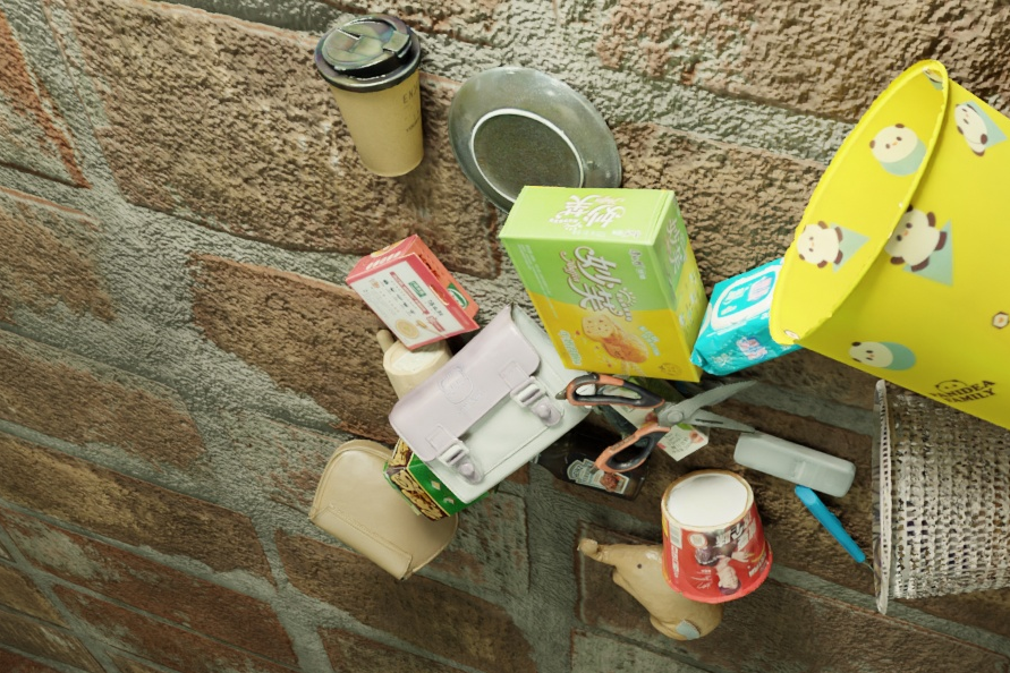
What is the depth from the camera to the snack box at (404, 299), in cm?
116.6
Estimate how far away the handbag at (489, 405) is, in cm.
117.7
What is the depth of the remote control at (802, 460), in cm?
118.0
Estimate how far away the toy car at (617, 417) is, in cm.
121.0
